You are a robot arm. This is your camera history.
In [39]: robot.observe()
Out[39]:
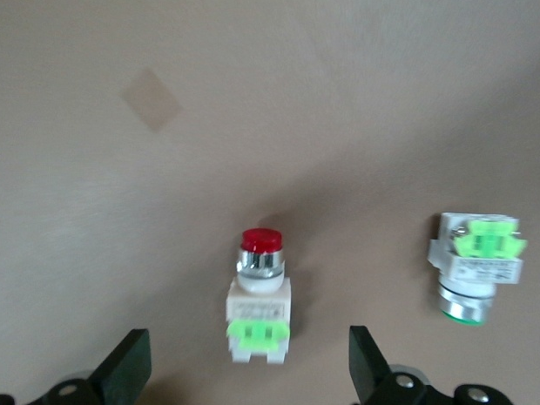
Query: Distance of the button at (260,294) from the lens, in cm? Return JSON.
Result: {"result_cm": 19.3}
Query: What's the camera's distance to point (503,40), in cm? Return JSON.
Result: {"result_cm": 18.3}
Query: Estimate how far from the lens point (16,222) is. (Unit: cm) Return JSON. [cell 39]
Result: {"result_cm": 21.3}
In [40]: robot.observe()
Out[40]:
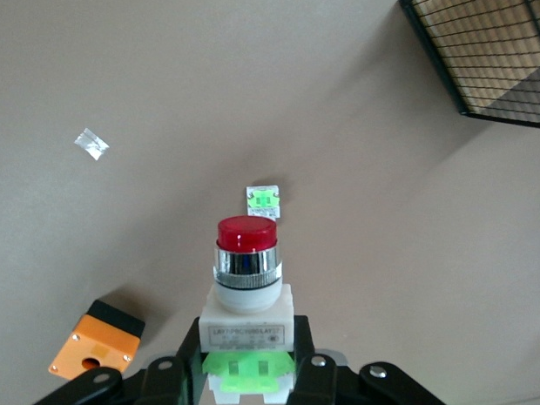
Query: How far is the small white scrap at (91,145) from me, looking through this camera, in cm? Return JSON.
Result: {"result_cm": 37.9}
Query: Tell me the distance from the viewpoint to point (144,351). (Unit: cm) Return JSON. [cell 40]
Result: {"result_cm": 48.7}
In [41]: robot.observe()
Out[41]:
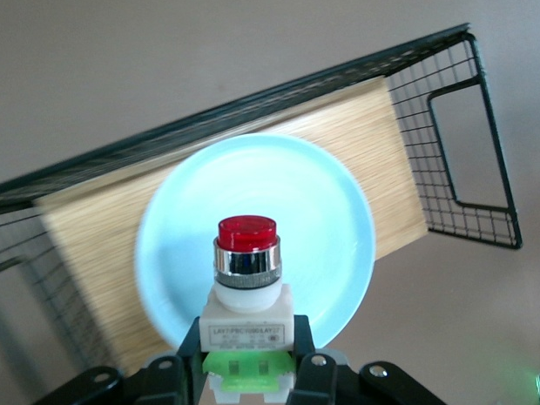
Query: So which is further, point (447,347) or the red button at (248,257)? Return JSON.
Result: {"result": "point (447,347)"}
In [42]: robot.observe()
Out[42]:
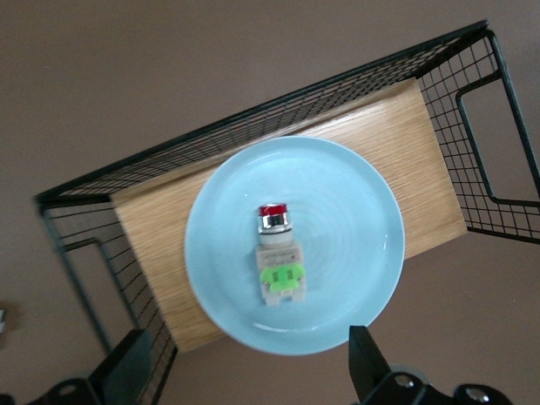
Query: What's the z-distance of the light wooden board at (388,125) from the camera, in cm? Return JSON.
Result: {"result_cm": 28.9}
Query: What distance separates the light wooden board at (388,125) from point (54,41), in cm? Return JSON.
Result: {"result_cm": 41.4}
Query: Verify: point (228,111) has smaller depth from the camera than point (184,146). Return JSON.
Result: {"result": false}
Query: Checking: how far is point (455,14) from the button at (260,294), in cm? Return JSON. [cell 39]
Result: {"result_cm": 18.7}
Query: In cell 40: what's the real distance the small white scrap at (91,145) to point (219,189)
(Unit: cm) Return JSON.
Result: {"result_cm": 15.0}
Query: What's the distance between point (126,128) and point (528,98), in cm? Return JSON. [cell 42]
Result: {"result_cm": 55.2}
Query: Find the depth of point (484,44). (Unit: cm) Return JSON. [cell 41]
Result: {"result_cm": 51.4}
